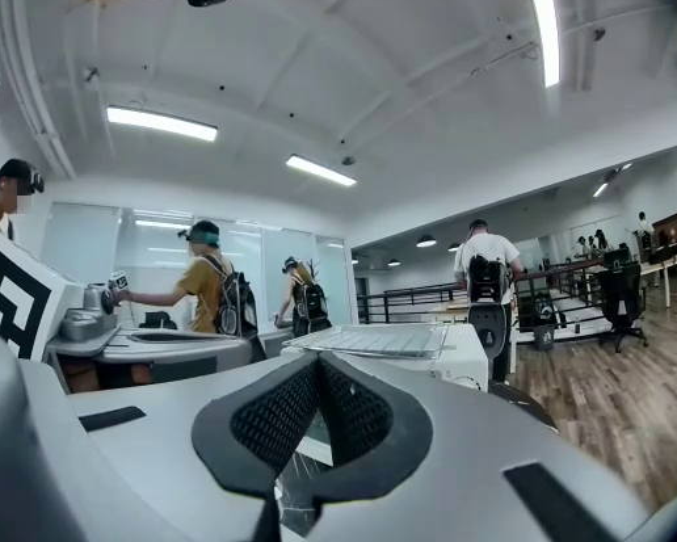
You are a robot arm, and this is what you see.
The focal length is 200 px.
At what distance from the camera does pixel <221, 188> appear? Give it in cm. 292.8
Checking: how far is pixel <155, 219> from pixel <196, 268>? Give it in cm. 239.1
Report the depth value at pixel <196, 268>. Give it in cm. 105.9
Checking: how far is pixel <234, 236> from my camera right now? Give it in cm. 293.6
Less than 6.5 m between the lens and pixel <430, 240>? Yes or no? yes
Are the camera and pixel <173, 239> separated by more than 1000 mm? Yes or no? yes
